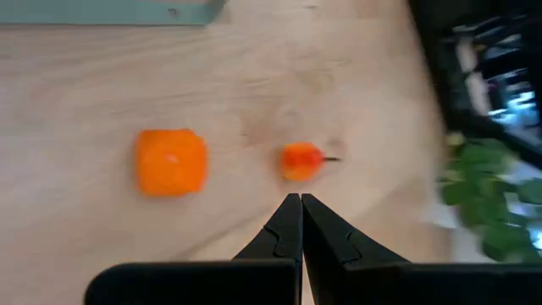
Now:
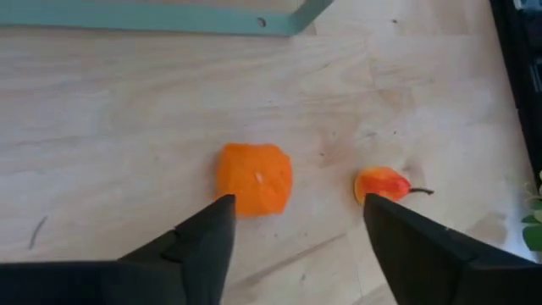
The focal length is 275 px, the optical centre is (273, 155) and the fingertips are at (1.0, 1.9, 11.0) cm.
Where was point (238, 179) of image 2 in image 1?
[151, 163]
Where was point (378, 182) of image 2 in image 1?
[296, 156]
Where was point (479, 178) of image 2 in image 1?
[399, 147]
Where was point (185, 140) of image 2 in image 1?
[101, 131]
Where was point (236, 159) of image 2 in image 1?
[149, 145]
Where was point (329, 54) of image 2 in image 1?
[246, 41]
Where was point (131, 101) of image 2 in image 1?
[39, 95]
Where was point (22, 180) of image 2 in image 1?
out of view
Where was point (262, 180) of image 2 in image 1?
[175, 163]
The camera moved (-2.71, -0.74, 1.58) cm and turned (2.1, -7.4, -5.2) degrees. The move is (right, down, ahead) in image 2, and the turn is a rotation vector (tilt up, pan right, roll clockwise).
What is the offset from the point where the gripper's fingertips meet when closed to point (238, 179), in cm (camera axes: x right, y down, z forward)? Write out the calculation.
Same point in image 1: (151, 163)
Lens distortion: small
Corrected for the turn = (151, 163) rotated by (-2.1, 7.4, 5.2) degrees = (191, 163)
Shift in x = 191 − 238 = -47 px
Pixels from centre = 191 − 273 = -82 px
Depth = (focal length × move right − pixels from centre × move ahead) / shift = (275 × (-2.71) − (-82) × 1.58) / (-47) = (-745.25 − (-129.56)) / (-47) = -615.69 / (-47) = 13.1 cm
Right of the camera = (x − centre x) × depth / focal length = (238 − 273) × 13.1 / 275 = -1.7 cm
Down from the camera = (y − centre y) × depth / focal length = (179 − 155) × 13.1 / 275 = 1.1 cm
Offset = (right, down, depth) − fingertips = (-1.7, 1.1, 13.1) − (1.0, 1.9, 11.0) = (-2.7, -0.8, 2.1) cm
Is that point where the fingertips would close? no
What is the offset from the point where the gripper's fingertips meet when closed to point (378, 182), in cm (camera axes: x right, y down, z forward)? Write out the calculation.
Same point in image 1: (296, 156)
Lens distortion: small
Corrected for the turn = (296, 156) rotated by (-2.1, 7.4, 5.2) degrees = (332, 170)
Shift in x = 332 − 378 = -46 px
Pixels from centre = 332 − 273 = 59 px
Depth = (focal length × move right − pixels from centre × move ahead) / shift = (275 × (-2.71) − 59 × 1.58) / (-46) = (-745.25 − 93.22) / (-46) = -838.47 / (-46) = 18.2 cm
Right of the camera = (x − centre x) × depth / focal length = (378 − 273) × 18.2 / 275 = 6.9 cm
Down from the camera = (y − centre y) × depth / focal length = (182 − 155) × 18.2 / 275 = 1.8 cm
Offset = (right, down, depth) − fingertips = (6.9, 1.8, 18.2) − (1.0, 1.9, 11.0) = (5.9, -0.1, 7.2) cm
Is that point where the fingertips would close? no
